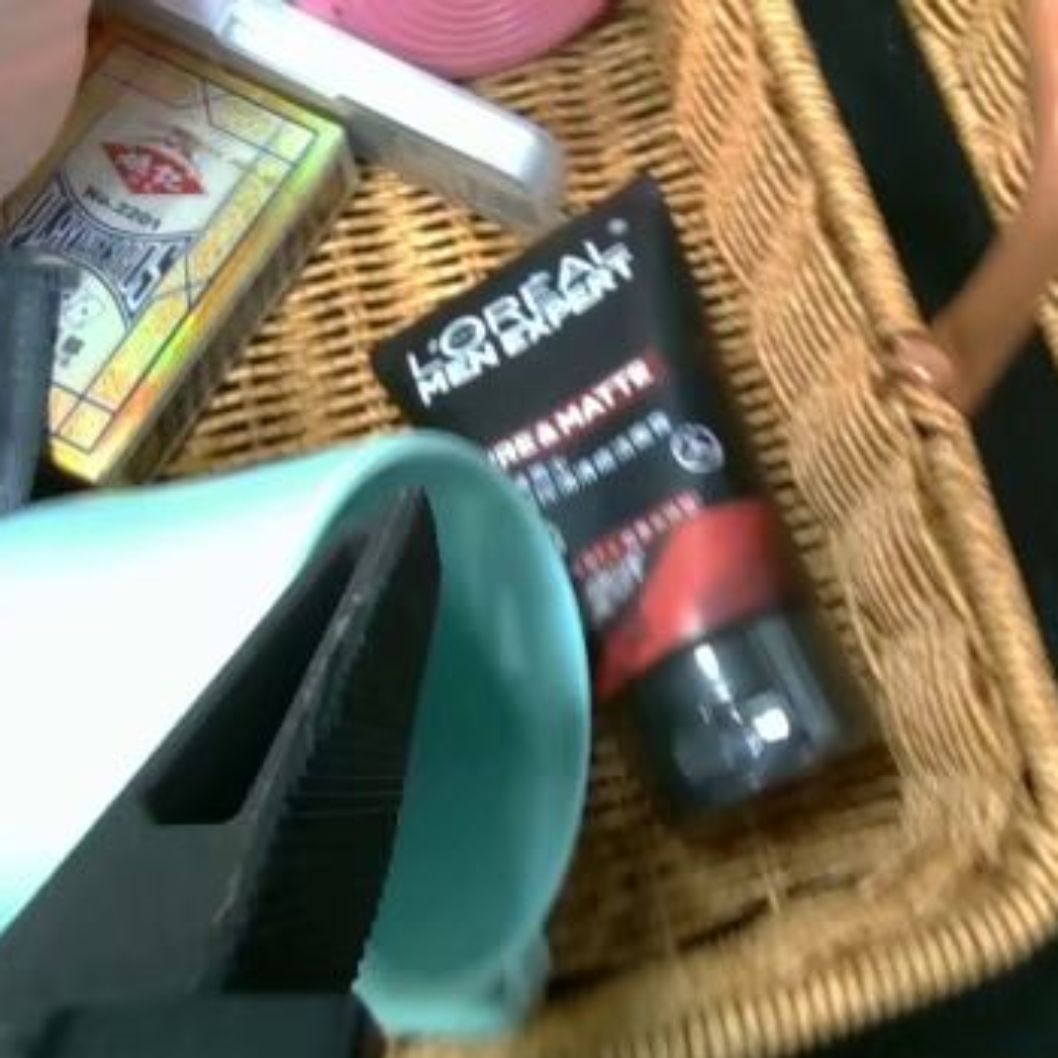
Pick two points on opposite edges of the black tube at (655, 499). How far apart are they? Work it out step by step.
True size ≈ 12.1 cm
Endpoints: (507, 265), (822, 762)
Size in the image = sqrt((822 - 507)^2 + (762 - 265)^2) = 588 px
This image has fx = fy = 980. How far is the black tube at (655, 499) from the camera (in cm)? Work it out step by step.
Distance from the camera = focal length * true size / size in the image = 980 * 12.1 / 588 = 20.2 cm
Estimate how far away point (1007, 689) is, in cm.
16.2
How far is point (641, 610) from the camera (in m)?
0.194
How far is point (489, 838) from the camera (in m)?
0.134
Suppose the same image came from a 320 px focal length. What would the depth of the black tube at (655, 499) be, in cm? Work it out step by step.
Distance from the camera = focal length * true size / size in the image = 320 * 12.1 / 588 = 6.6 cm
